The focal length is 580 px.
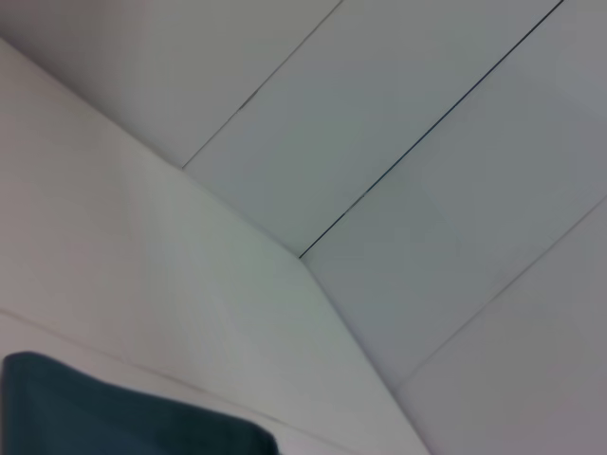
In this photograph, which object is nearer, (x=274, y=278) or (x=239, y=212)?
(x=274, y=278)

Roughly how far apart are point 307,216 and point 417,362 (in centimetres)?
38.5

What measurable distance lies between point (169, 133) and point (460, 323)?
611 mm

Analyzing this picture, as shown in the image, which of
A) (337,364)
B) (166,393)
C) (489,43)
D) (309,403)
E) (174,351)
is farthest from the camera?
(489,43)

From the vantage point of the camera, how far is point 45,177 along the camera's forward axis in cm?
57.4

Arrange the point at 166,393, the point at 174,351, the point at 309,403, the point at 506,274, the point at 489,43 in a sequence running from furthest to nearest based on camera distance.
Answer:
the point at 489,43 → the point at 506,274 → the point at 309,403 → the point at 174,351 → the point at 166,393

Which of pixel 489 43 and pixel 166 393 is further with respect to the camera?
pixel 489 43

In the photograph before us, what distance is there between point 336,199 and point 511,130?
1.237ft

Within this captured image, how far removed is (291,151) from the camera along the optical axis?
1.12 metres

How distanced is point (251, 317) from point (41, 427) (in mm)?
431

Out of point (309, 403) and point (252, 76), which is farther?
point (252, 76)

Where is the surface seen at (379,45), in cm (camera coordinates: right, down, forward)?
(15.2, -34.4, 107.4)

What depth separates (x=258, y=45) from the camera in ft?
3.17

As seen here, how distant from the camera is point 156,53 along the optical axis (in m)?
0.90

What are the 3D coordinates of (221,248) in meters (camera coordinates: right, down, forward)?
(-0.113, 0.025, 0.863)

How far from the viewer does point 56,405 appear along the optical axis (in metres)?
0.34

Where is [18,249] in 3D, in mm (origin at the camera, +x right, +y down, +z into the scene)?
(-210, 13, 440)

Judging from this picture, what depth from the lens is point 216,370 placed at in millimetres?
548

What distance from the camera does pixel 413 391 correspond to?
1.03 m

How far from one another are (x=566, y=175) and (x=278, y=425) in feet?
2.48

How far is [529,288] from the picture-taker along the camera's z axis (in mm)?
999

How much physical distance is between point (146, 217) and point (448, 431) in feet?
2.00

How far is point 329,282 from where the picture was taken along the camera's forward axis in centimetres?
123.7
